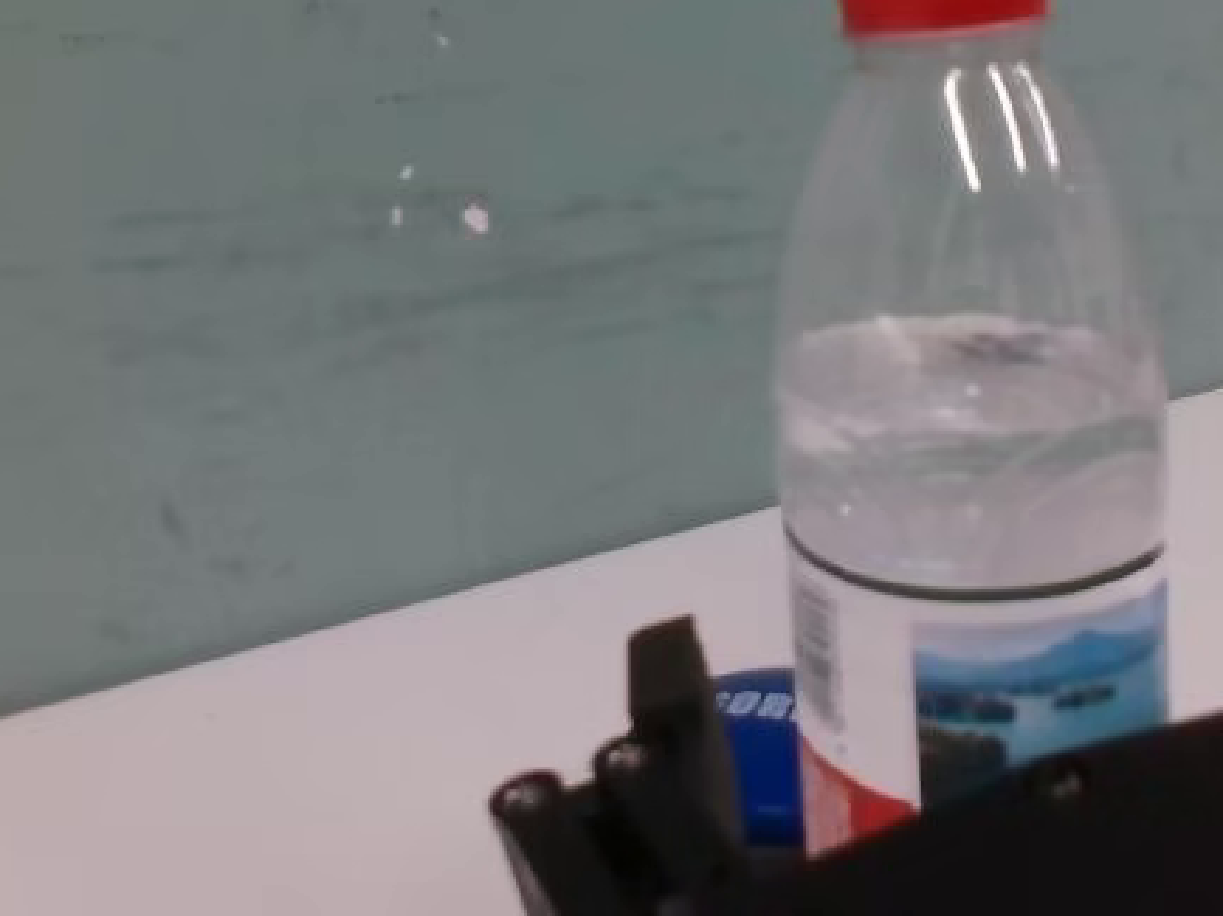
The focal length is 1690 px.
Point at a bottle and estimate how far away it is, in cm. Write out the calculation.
Position in the image: (970, 395)
Endpoints: (776, 382), (1156, 353)
Apparent size = √((1156 - 776)² + (382 - 353)²) = 381 px
True size ≈ 6.0 cm
Distance from the camera = focal length × true size / apparent size = 1690 × 6.0 / 381 = 26.6 cm
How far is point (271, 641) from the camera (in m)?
0.538
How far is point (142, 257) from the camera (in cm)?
49.5
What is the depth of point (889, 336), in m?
0.261
